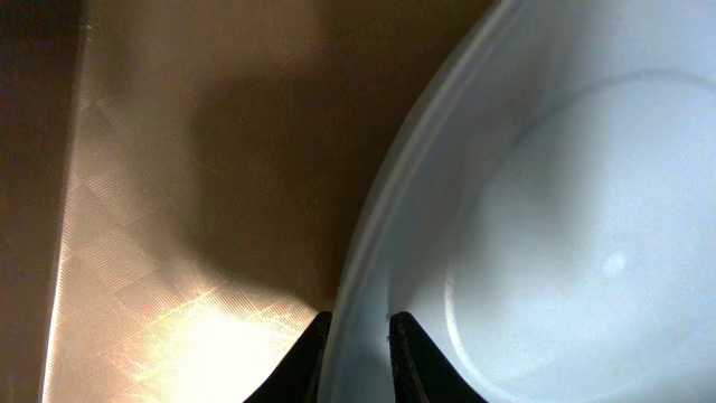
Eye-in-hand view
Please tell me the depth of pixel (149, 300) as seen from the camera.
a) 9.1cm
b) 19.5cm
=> a
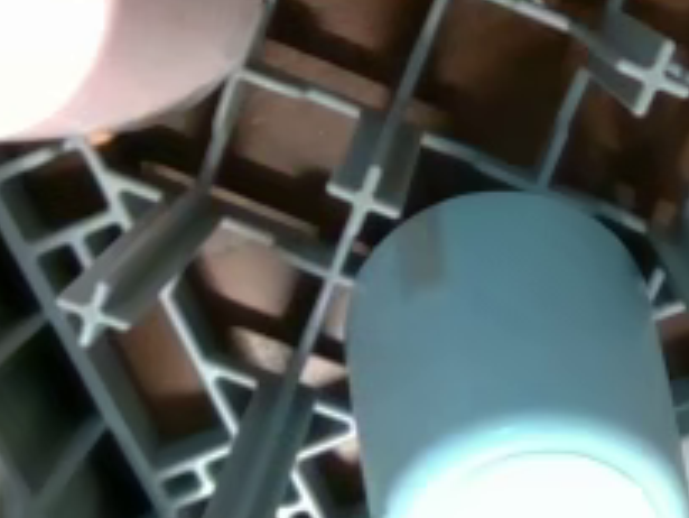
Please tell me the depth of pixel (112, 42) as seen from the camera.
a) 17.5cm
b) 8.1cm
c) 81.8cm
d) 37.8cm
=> a
